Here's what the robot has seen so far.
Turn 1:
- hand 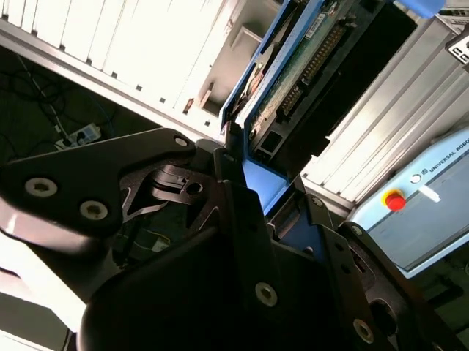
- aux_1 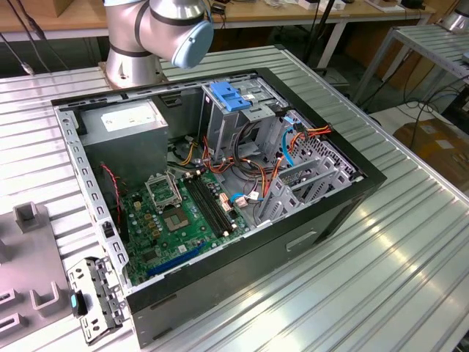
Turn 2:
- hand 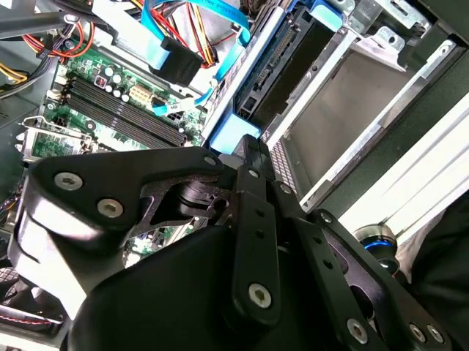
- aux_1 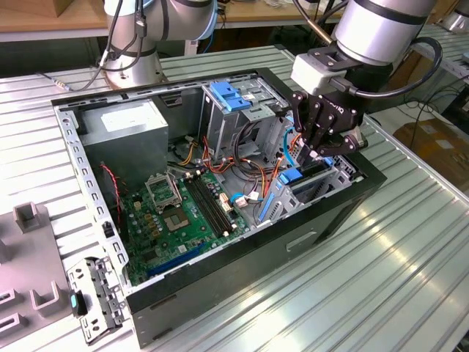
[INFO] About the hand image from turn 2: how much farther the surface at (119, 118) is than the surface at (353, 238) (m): 0.200
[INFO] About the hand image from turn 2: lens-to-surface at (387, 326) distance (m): 0.086
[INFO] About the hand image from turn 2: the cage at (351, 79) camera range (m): 0.257
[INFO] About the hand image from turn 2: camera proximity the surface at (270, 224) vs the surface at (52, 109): surface at (270, 224)
